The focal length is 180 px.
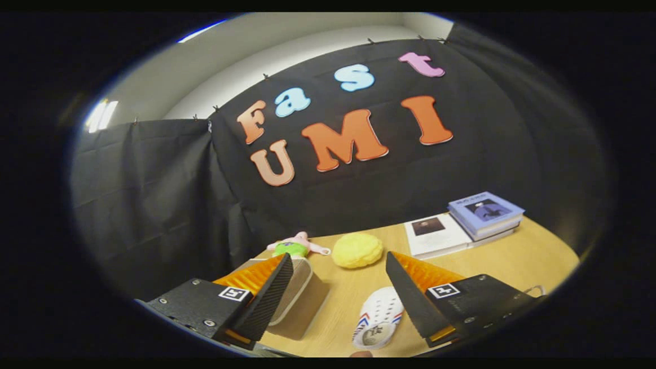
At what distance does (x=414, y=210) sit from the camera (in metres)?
0.795

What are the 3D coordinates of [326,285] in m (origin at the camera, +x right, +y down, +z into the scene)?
(-0.008, 0.327, 0.453)

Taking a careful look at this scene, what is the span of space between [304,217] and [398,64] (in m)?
1.049

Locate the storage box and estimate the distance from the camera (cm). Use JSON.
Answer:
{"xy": [306, 306], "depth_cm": 31.9}

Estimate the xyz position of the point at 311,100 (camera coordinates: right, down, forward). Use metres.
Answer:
(-0.088, -0.484, 0.834)

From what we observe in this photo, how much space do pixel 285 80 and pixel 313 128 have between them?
1.274 feet

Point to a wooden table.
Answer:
[514, 264]

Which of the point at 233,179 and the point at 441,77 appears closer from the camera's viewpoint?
the point at 441,77

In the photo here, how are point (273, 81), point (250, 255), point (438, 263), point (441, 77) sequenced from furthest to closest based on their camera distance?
point (250, 255) > point (273, 81) > point (441, 77) > point (438, 263)

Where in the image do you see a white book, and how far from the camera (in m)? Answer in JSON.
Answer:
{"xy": [435, 236], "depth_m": 0.472}

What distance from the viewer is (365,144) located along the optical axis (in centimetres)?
80.6

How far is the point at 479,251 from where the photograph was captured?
322mm

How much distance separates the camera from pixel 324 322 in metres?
0.292

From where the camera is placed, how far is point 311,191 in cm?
96.3

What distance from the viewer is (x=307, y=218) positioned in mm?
1016

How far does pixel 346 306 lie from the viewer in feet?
1.106

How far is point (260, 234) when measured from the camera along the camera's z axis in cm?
116.4

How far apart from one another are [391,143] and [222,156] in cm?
103.9

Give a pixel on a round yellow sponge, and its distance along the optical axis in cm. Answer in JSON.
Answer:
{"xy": [357, 250], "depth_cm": 46.6}

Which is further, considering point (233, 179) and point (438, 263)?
point (233, 179)

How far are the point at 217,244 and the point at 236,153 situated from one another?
675mm

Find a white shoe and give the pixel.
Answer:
(380, 317)
